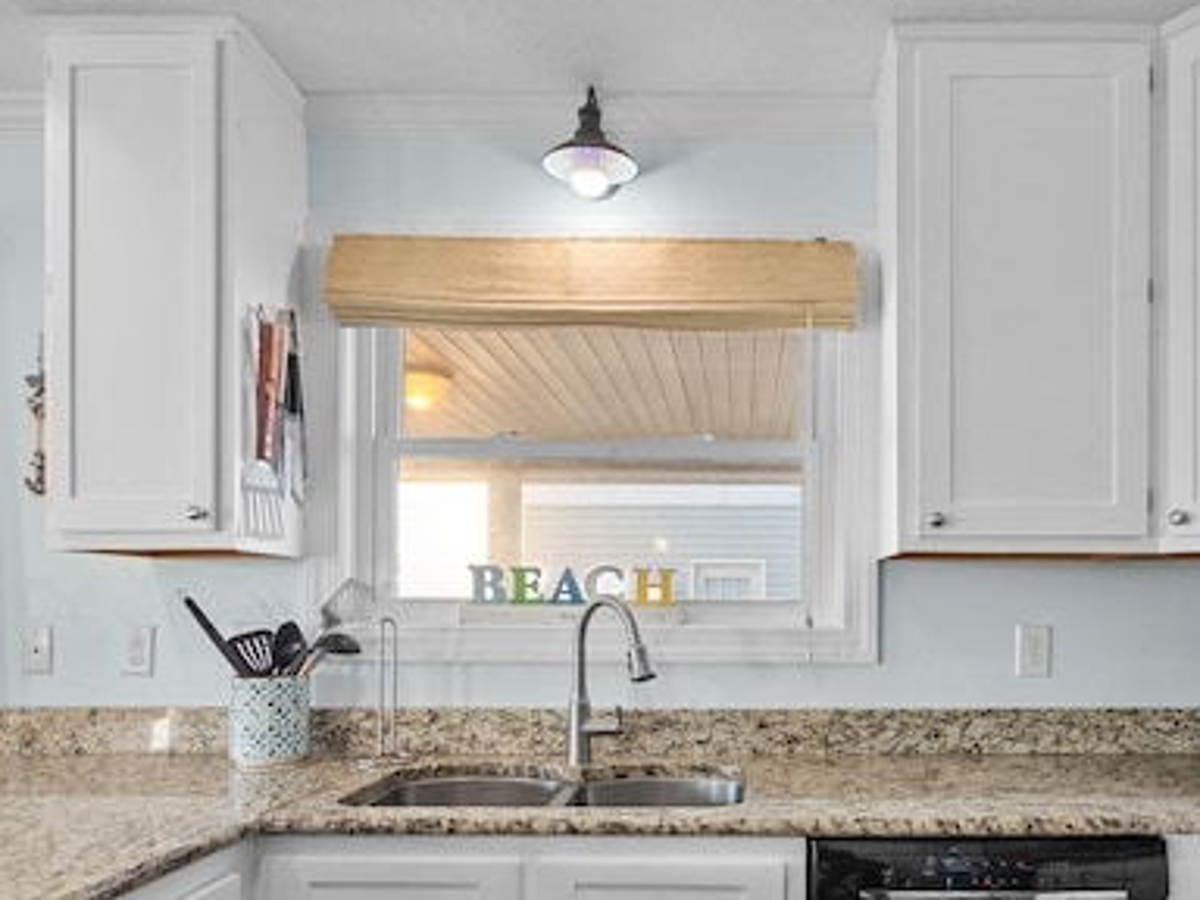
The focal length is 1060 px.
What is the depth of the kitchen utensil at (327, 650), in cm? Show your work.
Endpoints: (294, 673), (361, 645)
Actual span ≈ 15.3 cm
Span in the image = √((361 - 294)² + (673 - 645)²) = 73 px
Distance from the camera = focal length · actual span / span in the image = 1060 · 15.3 / 73 = 222.2 cm
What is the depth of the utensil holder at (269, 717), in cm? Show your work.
Endpoints: (269, 677), (269, 766)
Actual span ≈ 18.5 cm
Span in the image = 766 - 677 = 89 px
Distance from the camera = focal length · actual span / span in the image = 1060 · 18.5 / 89 = 220.3 cm
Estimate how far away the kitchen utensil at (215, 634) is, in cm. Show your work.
Endpoints: (185, 595), (249, 679)
Actual span ≈ 21.7 cm
Span in the image = √((249 - 185)² + (679 - 595)²) = 106 px
Distance from the camera = focal length · actual span / span in the image = 1060 · 21.7 / 106 = 217.0 cm
